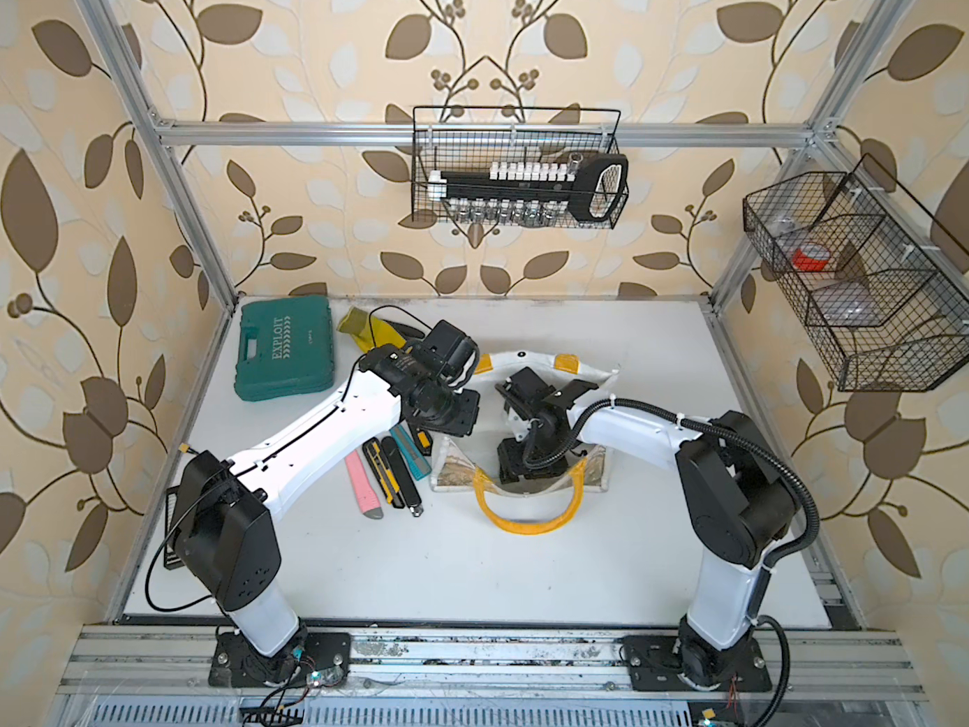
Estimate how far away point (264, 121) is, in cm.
93.9
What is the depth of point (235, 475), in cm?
45.6
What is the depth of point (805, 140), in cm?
92.5
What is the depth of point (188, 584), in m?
0.843
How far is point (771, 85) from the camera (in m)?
0.883
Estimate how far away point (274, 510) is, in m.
0.453
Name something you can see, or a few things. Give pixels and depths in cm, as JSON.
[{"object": "aluminium frame back bar", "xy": [392, 133], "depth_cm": 93.5}, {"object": "red item in basket", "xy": [807, 258], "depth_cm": 82.1}, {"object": "green plastic tool case", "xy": [284, 344], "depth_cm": 108.1}, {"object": "socket set in basket", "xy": [588, 187], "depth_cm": 84.5}, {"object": "aluminium base rail", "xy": [111, 662], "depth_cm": 76.6}, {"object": "long black utility knife", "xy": [411, 498], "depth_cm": 90.6}]
